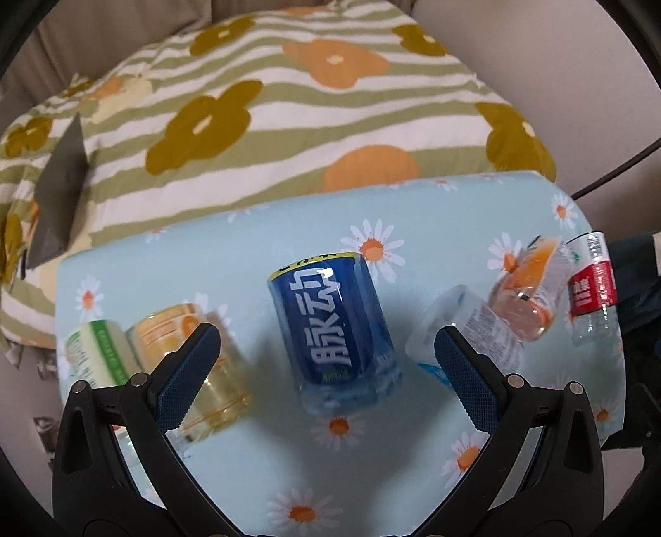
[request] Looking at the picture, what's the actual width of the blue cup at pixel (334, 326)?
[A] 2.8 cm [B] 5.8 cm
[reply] [B] 5.8 cm
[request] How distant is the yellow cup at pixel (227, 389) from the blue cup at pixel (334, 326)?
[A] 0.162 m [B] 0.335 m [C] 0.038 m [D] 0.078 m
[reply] [D] 0.078 m
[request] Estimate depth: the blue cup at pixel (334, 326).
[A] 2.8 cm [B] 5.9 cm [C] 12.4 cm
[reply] [C] 12.4 cm
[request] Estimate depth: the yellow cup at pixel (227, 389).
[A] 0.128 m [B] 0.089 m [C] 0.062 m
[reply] [A] 0.128 m
